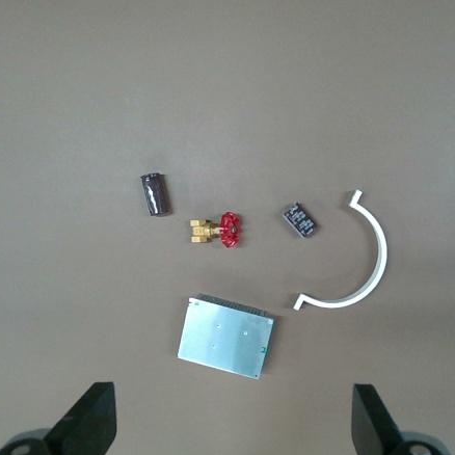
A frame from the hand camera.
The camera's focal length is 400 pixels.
Input: Along the hand's own axes, what displacement gets it to the red valve?
Output: 3.3 cm left, 6.5 cm up and 42.4 cm forward
Input: Which way is the silver box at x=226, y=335 from the gripper, left or right?
Output: left
Input: The silver box: still ahead of the fingertips after they advance 100 cm in the direction they face?
Output: no
